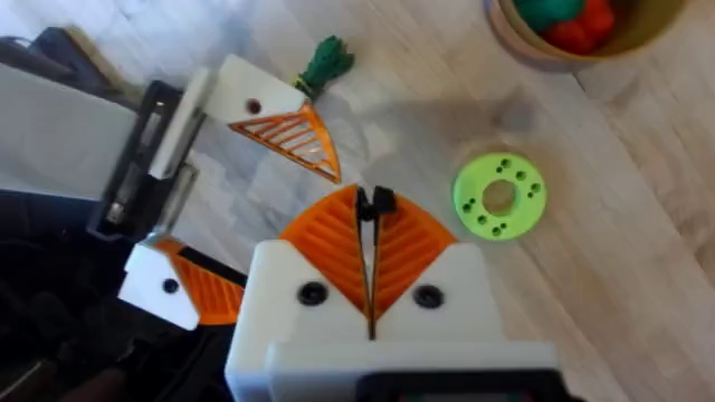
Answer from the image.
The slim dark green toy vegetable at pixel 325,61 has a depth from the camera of 15 in.
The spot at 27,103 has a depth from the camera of 7 in.
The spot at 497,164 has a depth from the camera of 16 in.
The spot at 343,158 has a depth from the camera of 17 in.
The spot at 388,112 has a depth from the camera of 16 in.
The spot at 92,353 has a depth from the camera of 59 in.
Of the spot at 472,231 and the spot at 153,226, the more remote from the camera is the spot at 472,231.
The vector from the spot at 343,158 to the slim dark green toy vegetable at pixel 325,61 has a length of 4 in.
